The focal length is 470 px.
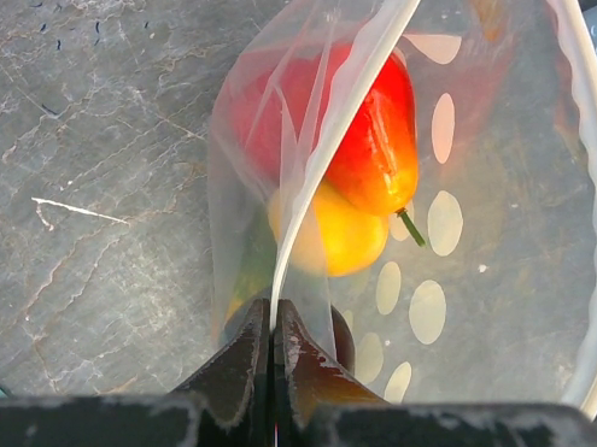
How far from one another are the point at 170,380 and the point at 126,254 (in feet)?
0.335

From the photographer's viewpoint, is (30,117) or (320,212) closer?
(320,212)

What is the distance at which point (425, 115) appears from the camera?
0.353 m

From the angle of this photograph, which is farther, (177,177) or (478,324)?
(478,324)

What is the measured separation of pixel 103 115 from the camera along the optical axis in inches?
12.47

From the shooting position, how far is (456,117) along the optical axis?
1.181 feet

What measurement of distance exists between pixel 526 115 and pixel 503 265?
11.9 centimetres

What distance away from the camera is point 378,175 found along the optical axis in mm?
217

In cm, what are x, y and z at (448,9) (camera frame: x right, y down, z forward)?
(10.6, -15.3, 34.6)

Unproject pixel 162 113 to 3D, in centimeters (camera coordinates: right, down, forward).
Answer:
(-9.4, -7.5, 32.3)

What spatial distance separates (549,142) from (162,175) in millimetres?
297

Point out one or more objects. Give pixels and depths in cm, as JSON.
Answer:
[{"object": "zip-top bag", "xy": [490, 260], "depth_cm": 38.2}]

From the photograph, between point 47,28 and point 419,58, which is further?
point 419,58

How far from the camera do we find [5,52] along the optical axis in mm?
301

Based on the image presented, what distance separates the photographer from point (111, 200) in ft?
1.067

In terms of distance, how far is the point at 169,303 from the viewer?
34.2 cm

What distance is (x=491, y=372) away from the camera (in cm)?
39.4

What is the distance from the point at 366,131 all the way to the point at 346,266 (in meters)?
0.076
